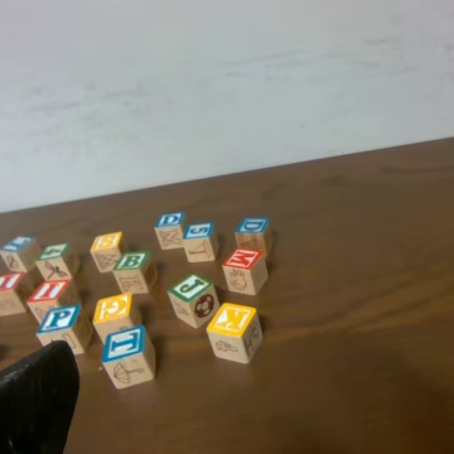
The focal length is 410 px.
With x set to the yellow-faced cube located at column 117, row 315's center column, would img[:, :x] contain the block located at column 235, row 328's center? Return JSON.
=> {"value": "no"}
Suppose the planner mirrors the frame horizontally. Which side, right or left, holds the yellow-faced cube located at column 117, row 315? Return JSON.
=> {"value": "right"}
